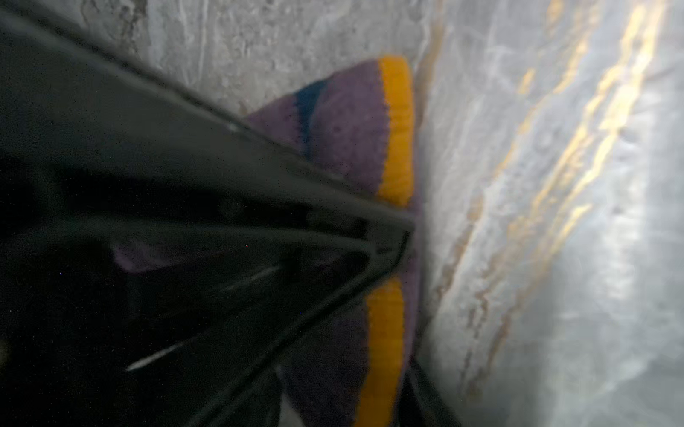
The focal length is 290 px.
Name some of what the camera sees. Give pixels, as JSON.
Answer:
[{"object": "purple sock", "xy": [349, 140]}]

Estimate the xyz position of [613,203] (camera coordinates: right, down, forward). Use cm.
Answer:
(5.8, -0.2, 6.2)

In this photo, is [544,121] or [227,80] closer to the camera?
[544,121]

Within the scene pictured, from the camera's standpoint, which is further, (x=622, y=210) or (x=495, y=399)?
(x=495, y=399)

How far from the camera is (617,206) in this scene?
0.062 metres

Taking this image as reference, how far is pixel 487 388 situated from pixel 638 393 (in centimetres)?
3.3

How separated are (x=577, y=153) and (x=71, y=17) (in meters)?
0.190

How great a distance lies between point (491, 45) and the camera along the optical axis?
0.208ft

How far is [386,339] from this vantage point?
0.076 metres

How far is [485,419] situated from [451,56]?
97mm

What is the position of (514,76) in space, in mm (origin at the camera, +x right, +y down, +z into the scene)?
(38, -28, 63)

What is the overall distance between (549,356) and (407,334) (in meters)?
0.037

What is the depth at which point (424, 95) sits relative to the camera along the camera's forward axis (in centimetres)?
7.2

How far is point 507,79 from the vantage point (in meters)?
0.064

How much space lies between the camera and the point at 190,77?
0.337ft

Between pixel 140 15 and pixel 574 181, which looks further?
pixel 140 15

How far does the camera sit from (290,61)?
3.34 inches

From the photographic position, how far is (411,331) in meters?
0.079
